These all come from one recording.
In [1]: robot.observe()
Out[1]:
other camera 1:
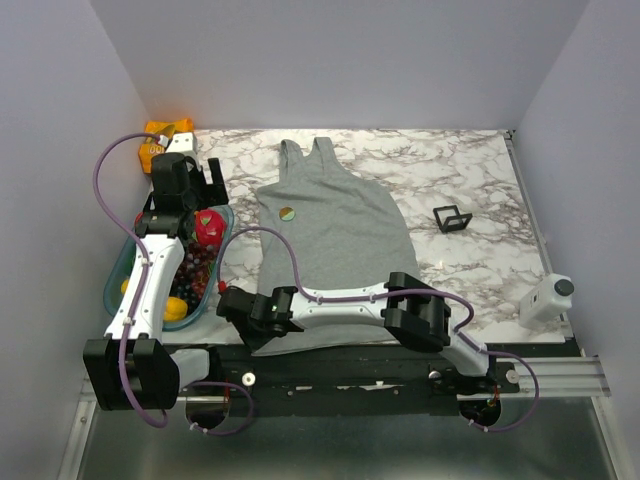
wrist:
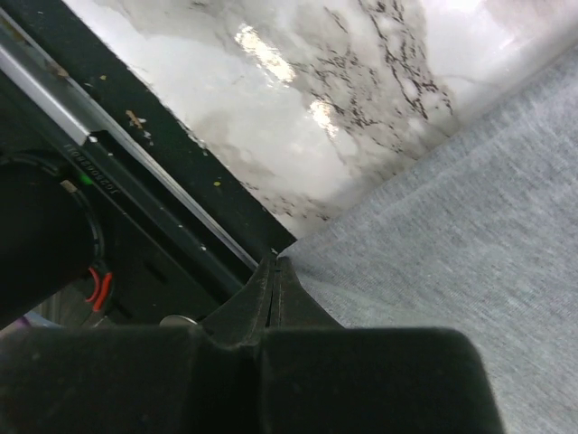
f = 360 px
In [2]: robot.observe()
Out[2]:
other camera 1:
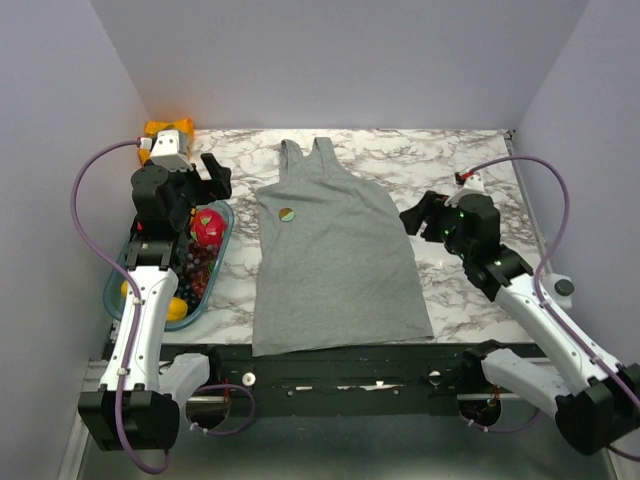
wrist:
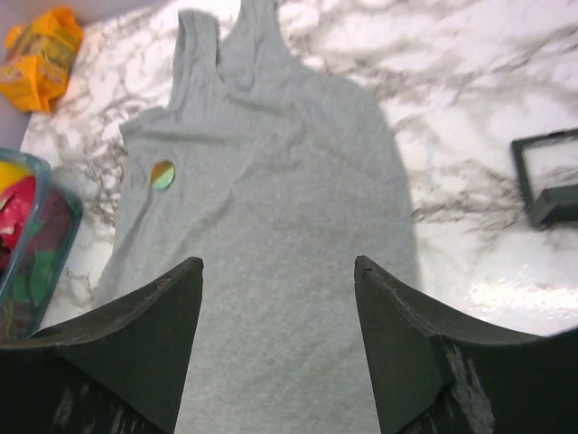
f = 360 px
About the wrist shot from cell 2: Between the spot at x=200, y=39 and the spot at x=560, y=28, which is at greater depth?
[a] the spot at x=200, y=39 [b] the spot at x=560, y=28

[a] the spot at x=200, y=39

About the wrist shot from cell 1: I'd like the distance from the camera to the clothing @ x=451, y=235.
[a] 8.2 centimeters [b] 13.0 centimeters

[b] 13.0 centimeters

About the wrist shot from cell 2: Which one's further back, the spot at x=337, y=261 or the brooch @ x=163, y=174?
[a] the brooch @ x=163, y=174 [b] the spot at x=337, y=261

[a] the brooch @ x=163, y=174

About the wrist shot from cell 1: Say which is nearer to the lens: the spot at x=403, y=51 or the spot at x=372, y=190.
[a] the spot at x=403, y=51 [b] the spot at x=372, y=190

[a] the spot at x=403, y=51

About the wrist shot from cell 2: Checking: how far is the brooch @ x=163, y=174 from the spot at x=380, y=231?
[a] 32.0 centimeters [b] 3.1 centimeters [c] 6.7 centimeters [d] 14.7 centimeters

[a] 32.0 centimeters

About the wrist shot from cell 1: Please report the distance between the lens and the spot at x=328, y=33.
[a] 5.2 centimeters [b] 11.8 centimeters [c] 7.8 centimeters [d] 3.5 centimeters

[b] 11.8 centimeters

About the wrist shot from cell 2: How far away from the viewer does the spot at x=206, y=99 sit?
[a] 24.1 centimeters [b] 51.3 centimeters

[b] 51.3 centimeters

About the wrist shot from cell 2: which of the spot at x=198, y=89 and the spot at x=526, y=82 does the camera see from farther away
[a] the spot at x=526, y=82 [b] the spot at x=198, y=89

[b] the spot at x=198, y=89

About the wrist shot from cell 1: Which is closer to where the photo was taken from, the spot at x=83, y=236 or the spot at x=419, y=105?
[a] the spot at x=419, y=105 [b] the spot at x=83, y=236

[a] the spot at x=419, y=105

